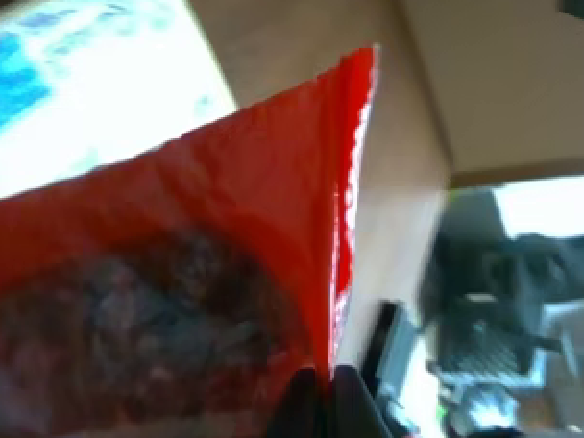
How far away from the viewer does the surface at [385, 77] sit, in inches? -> Roughly 28.8 inches from the viewpoint.
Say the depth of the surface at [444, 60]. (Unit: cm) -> Roughly 84.3 centimeters from the viewpoint.
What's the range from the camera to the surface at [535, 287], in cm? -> It's 265.7 centimeters away.
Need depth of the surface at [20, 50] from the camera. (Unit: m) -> Looks like 0.294 meters.
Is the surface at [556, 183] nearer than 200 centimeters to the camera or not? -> Yes
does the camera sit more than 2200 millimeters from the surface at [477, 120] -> No
